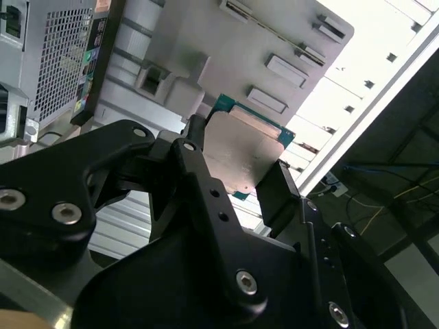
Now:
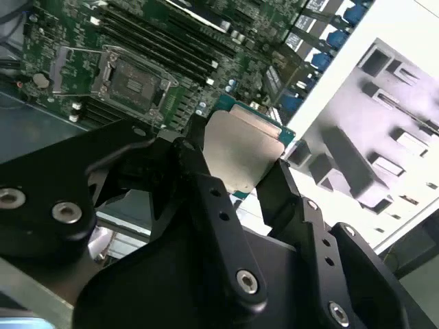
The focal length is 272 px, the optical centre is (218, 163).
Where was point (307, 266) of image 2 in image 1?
on the gripper
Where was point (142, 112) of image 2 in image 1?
out of view
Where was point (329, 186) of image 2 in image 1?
hidden
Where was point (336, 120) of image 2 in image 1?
[198, 44]
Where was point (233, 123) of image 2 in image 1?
moved
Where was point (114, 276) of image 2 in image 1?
on the gripper
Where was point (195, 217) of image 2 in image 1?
on the gripper
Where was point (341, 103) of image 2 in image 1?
[198, 21]
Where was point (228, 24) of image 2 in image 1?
out of view
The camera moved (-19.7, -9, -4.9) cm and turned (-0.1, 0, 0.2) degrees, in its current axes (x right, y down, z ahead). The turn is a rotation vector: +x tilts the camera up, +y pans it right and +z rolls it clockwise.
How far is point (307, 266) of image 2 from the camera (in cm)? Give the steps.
In image 1: it moves with the camera, so can't triangulate
Depth: about 8.3 cm
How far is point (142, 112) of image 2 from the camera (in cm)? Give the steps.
In image 1: out of view, so can't triangulate
Depth: about 38.2 cm
